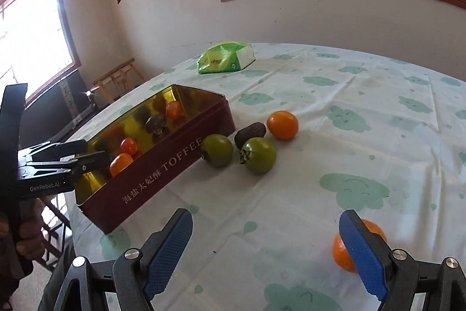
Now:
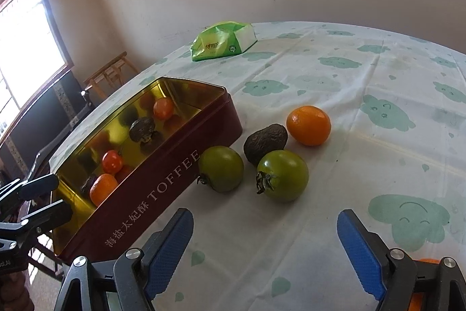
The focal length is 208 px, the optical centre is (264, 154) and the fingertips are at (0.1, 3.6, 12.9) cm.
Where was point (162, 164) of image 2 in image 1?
[172, 147]
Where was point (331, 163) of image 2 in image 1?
[296, 151]
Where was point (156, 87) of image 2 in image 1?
[168, 93]
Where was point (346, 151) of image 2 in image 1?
[309, 144]
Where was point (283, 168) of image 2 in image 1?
[258, 148]
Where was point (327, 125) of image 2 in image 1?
[296, 125]
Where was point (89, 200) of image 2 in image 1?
[106, 173]
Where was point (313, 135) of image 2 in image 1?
[284, 131]
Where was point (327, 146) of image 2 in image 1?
[294, 140]
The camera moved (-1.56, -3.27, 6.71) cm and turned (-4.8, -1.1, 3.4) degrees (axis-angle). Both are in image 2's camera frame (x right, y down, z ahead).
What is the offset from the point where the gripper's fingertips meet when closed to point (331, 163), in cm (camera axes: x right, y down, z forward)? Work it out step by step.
Match in image 1: (296, 151)
Lens distortion: small
With the camera's turn undone = (296, 151) rotated by (4.8, 1.1, -3.4) degrees = (300, 131)
Parallax in y = 131 - 163 = -32 px
Pixels from centre = 131 - 154 = -23 px
Depth = (focal length * move down - pixels from centre * move ahead) / parallax = (208 * (-3.27) - (-23) * 6.71) / (-32) = (-680.16 - (-154.33)) / (-32) = -525.83 / (-32) = 16.4 cm
Right of the camera = (x - centre x) * depth / focal length = (331 - 264) * 16.4 / 208 = 5.3 cm
Down from the camera = (y - centre y) * depth / focal length = (163 - 154) * 16.4 / 208 = 0.7 cm
From the fingertips = (right, down, depth) - fingertips = (5.3, 0.7, 16.4) - (0.1, 3.6, 12.9) = (5.2, -2.9, 3.5) cm
Would the fingertips close on that exact spot? no
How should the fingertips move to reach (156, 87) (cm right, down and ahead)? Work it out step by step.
Match in image 1: (168, 93)
Lens distortion: too large to triangulate
Depth ~ 27.8 cm
Right of the camera ~ -16.8 cm
Down from the camera ~ -10.2 cm
From the fingertips = (right, down, depth) - fingertips = (-16.8, -10.2, 27.8) - (0.1, 3.6, 12.9) = (-16.9, -13.8, 14.9) cm
Would the fingertips close on that exact spot? no
